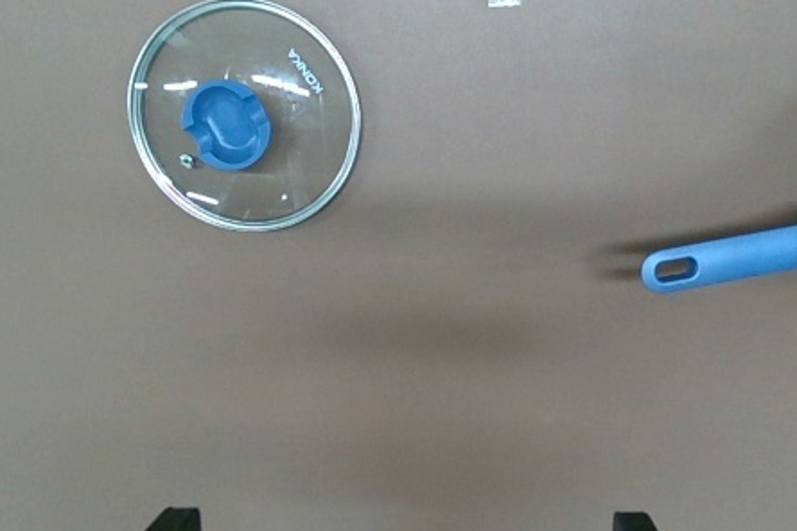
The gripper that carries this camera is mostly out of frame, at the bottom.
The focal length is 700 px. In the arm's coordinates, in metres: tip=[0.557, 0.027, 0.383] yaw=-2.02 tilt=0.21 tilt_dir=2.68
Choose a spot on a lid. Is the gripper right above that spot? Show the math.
Lid: pixel (243, 103)
Where the gripper would land: (441, 194)
Offset right in the image ≈ -0.131 m
Offset up in the image ≈ 0.076 m
Image right, in the arm's axes = (cos(yaw), sin(yaw)) = (cos(-2.02), sin(-2.02)) = (-0.434, -0.901)
Image up, in the arm's axes = (-sin(yaw), cos(yaw)) = (0.901, -0.434)
Move = offset right × image right + offset up × image up = -0.131 × (-0.434, -0.901) + 0.076 × (0.901, -0.434) = (0.125, 0.085) m
Target = tip + move = (0.557, 0.027) + (0.125, 0.085) = (0.682, 0.112) m
Distance to move = √(0.125² + 0.085²) = 0.151 m
Lined up (within 0.02 m)? 0.151 ≥ 0.02, so no
